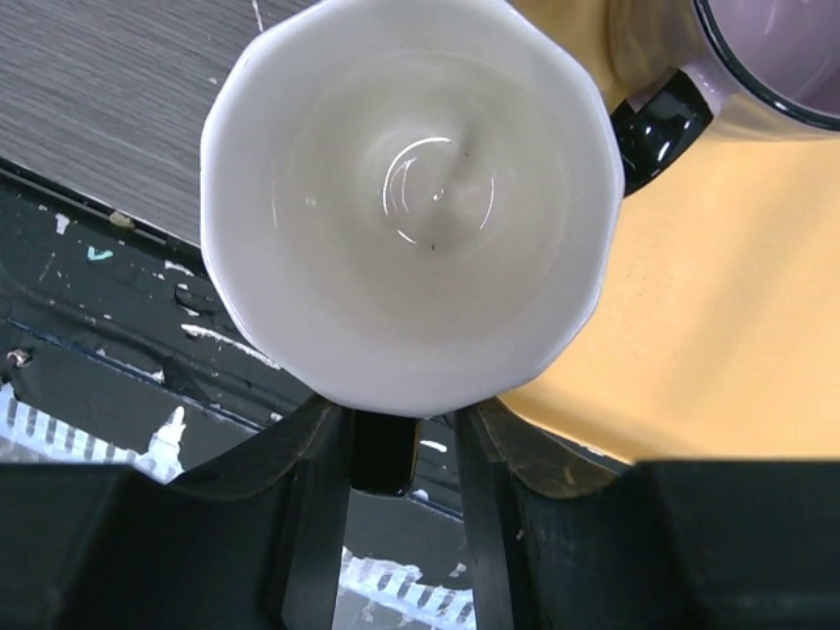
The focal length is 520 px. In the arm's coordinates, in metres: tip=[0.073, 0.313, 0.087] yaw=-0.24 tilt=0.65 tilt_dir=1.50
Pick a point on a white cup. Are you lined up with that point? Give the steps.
White cup: at (412, 177)
Spot straight below the gripper: (405, 382)
Error right in the image ~ 0.003 m
Error up in the image ~ 0.056 m
Image right, in the arm's axes = (cos(yaw), sin(yaw)) = (cos(-0.24), sin(-0.24)) = (0.971, -0.238)
Image up, in the arm's axes = (-sin(yaw), cos(yaw)) = (0.238, 0.971)
Move = error right * image right + error up * image up = 0.003 * (0.971, -0.238) + 0.056 * (0.238, 0.971) = (0.016, 0.054) m
Goal = tip + move = (0.073, 0.313) + (0.016, 0.054) = (0.089, 0.367) m
Distance to move = sqrt(0.016**2 + 0.054**2) = 0.056 m
Lined up (within 0.02 m)? 0.056 >= 0.02, so no
